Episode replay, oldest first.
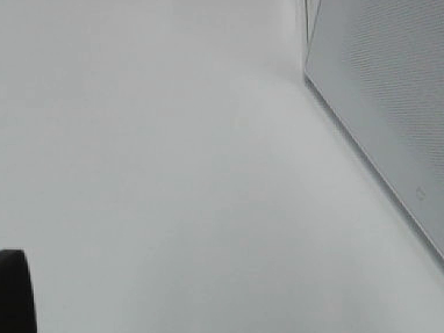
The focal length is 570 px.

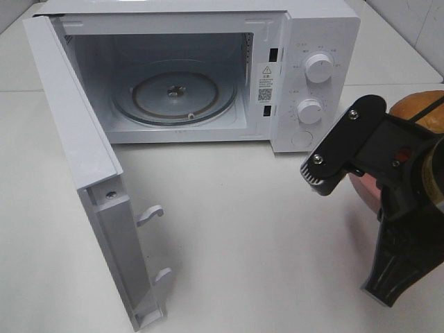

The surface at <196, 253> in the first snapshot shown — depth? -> about 39.8 cm
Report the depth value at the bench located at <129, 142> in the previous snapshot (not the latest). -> about 46.3 cm
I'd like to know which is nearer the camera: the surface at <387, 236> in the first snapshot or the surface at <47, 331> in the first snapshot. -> the surface at <47, 331> in the first snapshot
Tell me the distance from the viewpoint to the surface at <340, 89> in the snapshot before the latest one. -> about 47.7 cm
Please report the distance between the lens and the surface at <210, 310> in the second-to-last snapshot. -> about 37.1 cm
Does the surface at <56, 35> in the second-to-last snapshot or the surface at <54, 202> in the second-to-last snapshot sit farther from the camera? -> the surface at <56, 35> in the second-to-last snapshot
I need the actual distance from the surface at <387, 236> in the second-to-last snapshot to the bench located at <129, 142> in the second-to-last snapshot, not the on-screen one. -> about 21.2 cm
